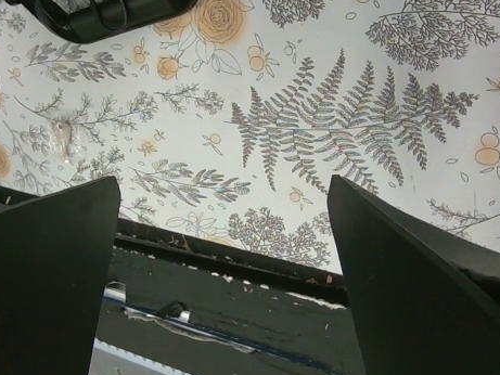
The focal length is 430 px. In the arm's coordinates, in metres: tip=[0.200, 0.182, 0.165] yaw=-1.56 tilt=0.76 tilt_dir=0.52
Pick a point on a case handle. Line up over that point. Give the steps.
Case handle: at (112, 7)
Where the gripper would land: (319, 114)
Gap right in the picture ~ -0.147 m
Gap up in the picture ~ 0.073 m
Picture right, in the arm's axes = (cos(yaw), sin(yaw)) = (cos(-1.56), sin(-1.56)) = (0.011, -1.000)
Picture up, in the arm's axes = (-sin(yaw), cos(yaw)) = (1.000, 0.011)
Move = gap right * picture right + gap up * picture up = -0.147 * (0.011, -1.000) + 0.073 * (1.000, 0.011) = (0.071, 0.148) m
New position = tip + move = (0.200, 0.182) + (0.071, 0.148) = (0.271, 0.330) m
Length of the move = sqrt(0.071**2 + 0.148**2) = 0.164 m
Lined up to begin with (within 0.02 m)? 0.164 >= 0.02, so no
